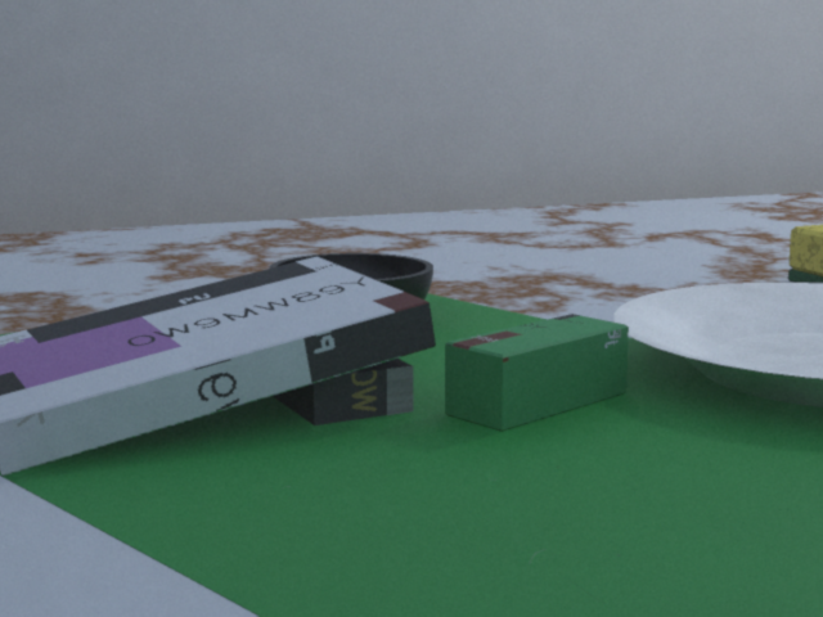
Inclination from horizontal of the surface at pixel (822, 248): 90°
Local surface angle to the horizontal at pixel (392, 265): 81°
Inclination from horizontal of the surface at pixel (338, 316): 9°
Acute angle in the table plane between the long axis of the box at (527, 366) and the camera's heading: 47°
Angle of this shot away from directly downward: 78°
